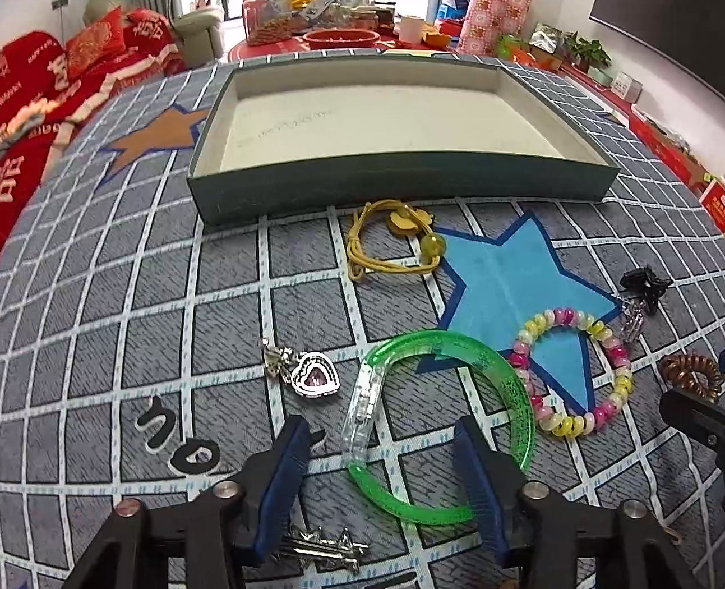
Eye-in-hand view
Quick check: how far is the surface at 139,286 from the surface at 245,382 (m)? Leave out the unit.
0.088
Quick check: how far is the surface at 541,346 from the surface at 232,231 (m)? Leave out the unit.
0.170
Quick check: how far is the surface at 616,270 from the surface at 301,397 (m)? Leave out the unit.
0.202
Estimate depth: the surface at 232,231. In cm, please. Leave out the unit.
18.2
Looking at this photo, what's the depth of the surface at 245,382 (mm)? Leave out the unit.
133
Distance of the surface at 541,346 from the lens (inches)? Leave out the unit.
5.7
